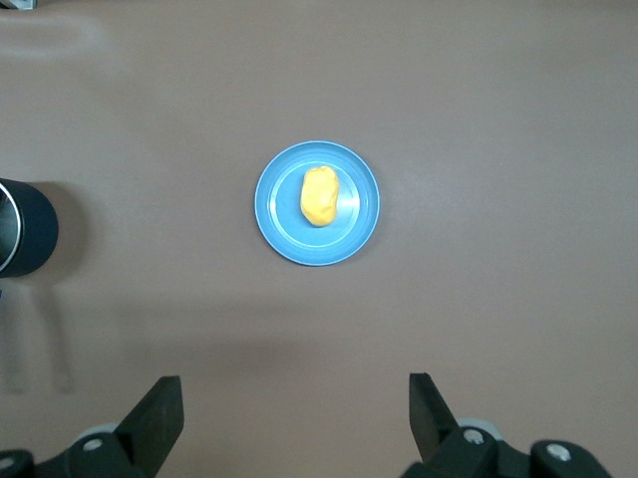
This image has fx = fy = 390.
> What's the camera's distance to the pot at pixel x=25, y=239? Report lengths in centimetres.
57.4 centimetres
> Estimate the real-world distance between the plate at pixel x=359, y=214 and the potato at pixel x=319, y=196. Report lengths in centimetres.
8.3 centimetres
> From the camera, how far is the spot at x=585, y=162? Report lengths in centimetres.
62.6 centimetres
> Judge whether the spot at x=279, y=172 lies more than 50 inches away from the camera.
No
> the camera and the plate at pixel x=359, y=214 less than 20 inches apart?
No
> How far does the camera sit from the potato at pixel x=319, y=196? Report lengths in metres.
0.577 metres
